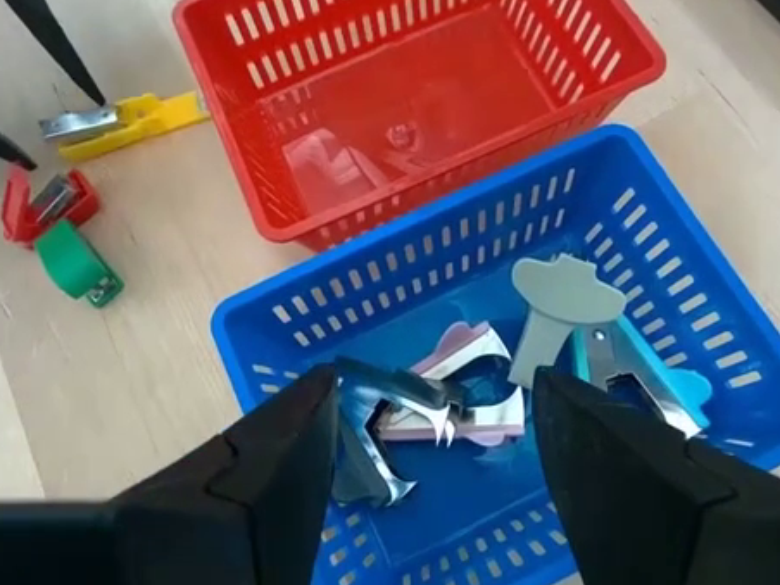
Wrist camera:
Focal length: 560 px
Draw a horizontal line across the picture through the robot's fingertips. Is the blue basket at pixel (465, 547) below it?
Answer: yes
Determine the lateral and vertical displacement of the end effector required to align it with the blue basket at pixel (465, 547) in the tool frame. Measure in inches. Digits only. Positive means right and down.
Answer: [+0.7, +3.9]
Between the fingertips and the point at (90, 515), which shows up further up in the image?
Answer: the fingertips
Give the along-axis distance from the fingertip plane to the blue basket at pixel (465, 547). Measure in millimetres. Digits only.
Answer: 58
